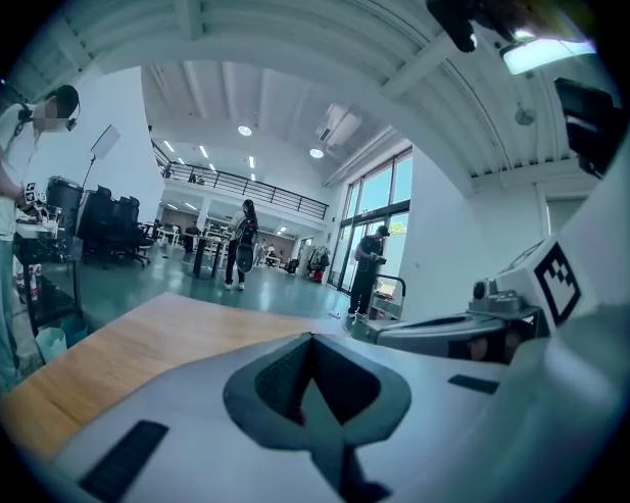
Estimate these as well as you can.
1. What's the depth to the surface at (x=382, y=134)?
Roughly 370.9 cm
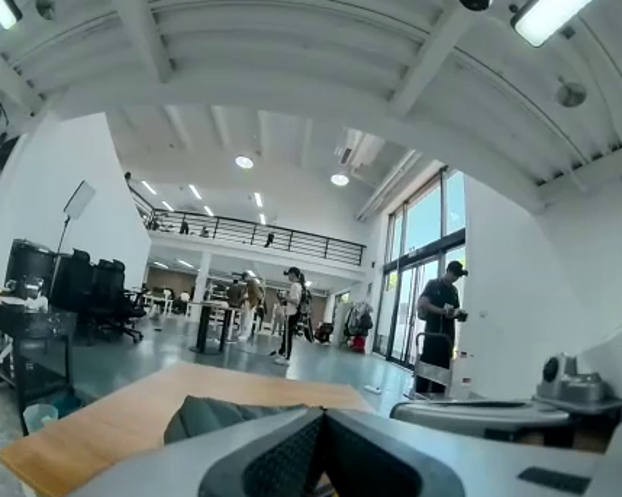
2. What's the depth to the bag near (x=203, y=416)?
Roughly 34.6 cm
